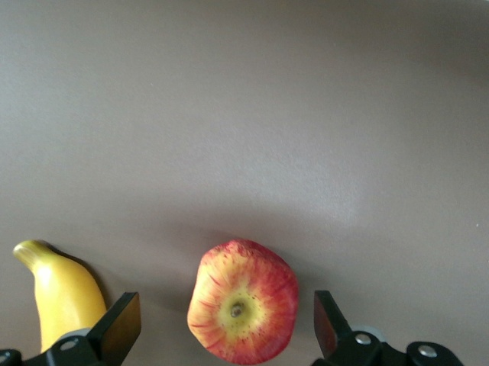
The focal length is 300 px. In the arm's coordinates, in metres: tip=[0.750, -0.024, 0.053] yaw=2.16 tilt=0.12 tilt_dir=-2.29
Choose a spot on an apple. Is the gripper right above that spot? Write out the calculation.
Apple: pixel (243, 301)
Where the gripper would land: (228, 298)
Gap right in the picture ~ 0.008 m
Gap up in the picture ~ -0.003 m
Picture right, in the arm's axes = (cos(yaw), sin(yaw)) = (cos(2.16), sin(2.16)) = (-0.556, 0.831)
Picture up, in the arm's axes = (-sin(yaw), cos(yaw)) = (-0.831, -0.556)
Move = gap right * picture right + gap up * picture up = 0.008 * (-0.556, 0.831) + (-0.003) * (-0.831, -0.556) = (-0.002, 0.008) m
Goal = tip + move = (0.750, -0.024) + (-0.002, 0.008) = (0.748, -0.016) m
Length of the move = sqrt((-0.002)**2 + 0.008**2) = 0.008 m
Lined up (within 0.02 m)? 0.008 < 0.02, so yes
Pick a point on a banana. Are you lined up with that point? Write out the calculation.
Banana: pixel (61, 293)
Where the gripper would land: (228, 298)
Gap right in the picture ~ -0.119 m
Gap up in the picture ~ -0.008 m
Picture right, in the arm's axes = (cos(yaw), sin(yaw)) = (cos(2.16), sin(2.16)) = (-0.556, 0.831)
Picture up, in the arm's axes = (-sin(yaw), cos(yaw)) = (-0.831, -0.556)
Move = gap right * picture right + gap up * picture up = -0.119 * (-0.556, 0.831) + (-0.008) * (-0.831, -0.556) = (0.073, -0.094) m
Goal = tip + move = (0.750, -0.024) + (0.073, -0.094) = (0.823, -0.118) m
Length of the move = sqrt(0.073**2 + (-0.094)**2) = 0.119 m
Lined up (within 0.02 m)? 0.119 >= 0.02, so no
